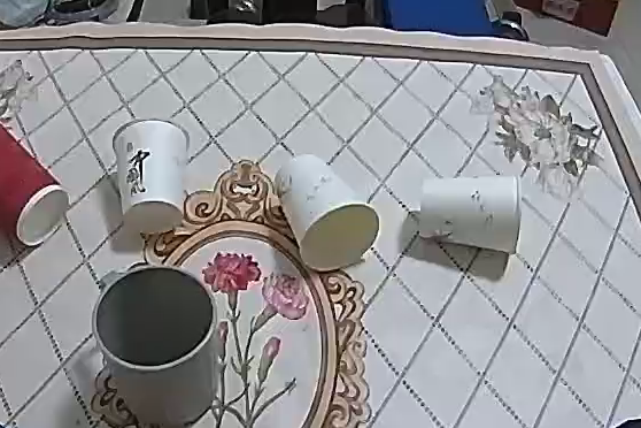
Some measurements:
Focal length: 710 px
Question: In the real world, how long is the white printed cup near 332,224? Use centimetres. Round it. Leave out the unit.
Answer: 10

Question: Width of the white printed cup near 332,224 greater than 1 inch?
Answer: yes

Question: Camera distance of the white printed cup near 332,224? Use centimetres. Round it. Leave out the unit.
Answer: 58

